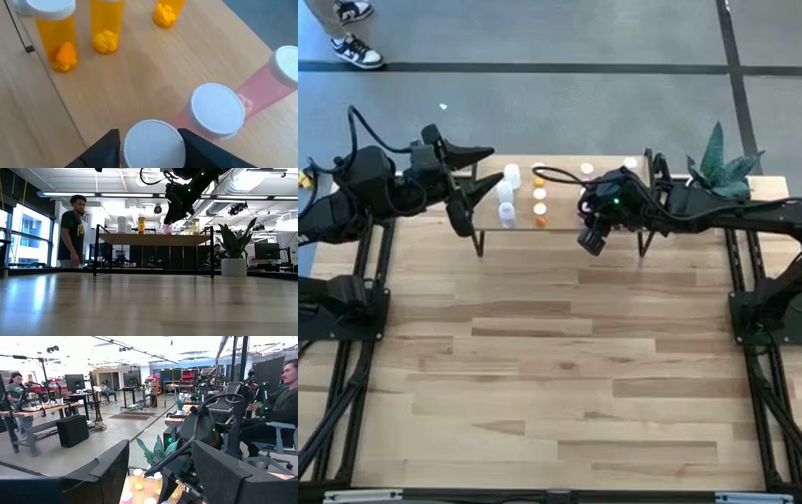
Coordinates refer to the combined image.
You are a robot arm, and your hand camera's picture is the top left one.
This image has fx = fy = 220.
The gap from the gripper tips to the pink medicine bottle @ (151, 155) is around 2 cm.
